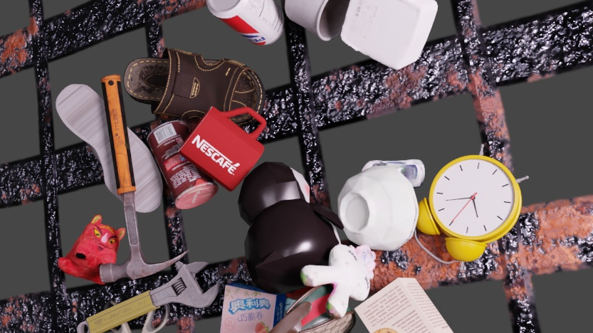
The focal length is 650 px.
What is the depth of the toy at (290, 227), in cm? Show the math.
Edges: (281, 162), (281, 293)
Actual size across the line of sight ≈ 17.9 cm
Apparent size = 293 - 162 = 131 px
Depth = focal length · actual size / apparent size = 650 · 17.9 / 131 = 88.8 cm
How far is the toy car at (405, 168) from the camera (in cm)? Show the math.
Edges: (368, 161), (424, 179)
Actual size across the line of sight ≈ 8.1 cm
Apparent size = √((424 - 368)² + (179 - 161)²) = 59 px
Depth = focal length · actual size / apparent size = 650 · 8.1 / 59 = 89.2 cm
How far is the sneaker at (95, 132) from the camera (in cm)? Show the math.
Edges: (69, 84), (155, 210)
Actual size across the line of sight ≈ 24.9 cm
Apparent size = √((155 - 69)² + (210 - 84)²) = 153 px
Depth = focal length · actual size / apparent size = 650 · 24.9 / 153 = 105.8 cm
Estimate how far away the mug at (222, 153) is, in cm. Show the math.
Edges: (253, 109), (204, 173)
Actual size across the line of sight ≈ 11.7 cm
Apparent size = √((253 - 204)² + (173 - 109)²) = 81 px
Depth = focal length · actual size / apparent size = 650 · 11.7 / 81 = 93.9 cm
